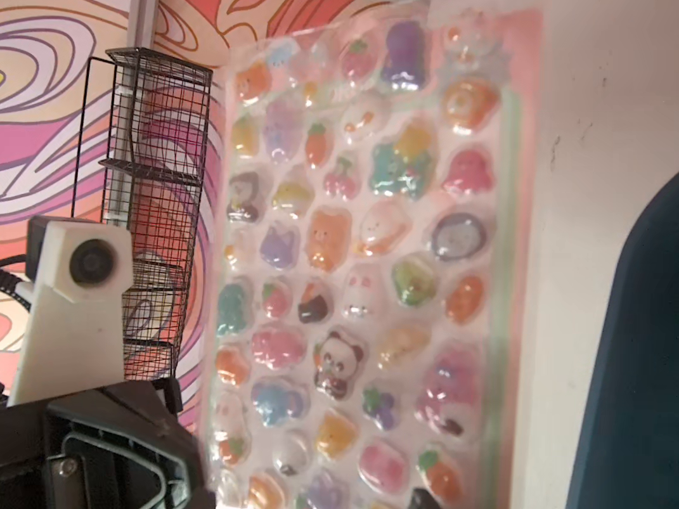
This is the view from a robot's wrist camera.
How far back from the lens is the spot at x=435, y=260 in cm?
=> 10.6 cm
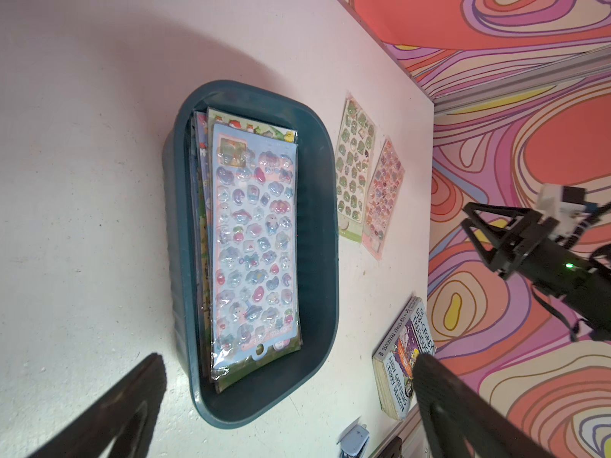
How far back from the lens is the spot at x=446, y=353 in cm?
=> 70.4 cm
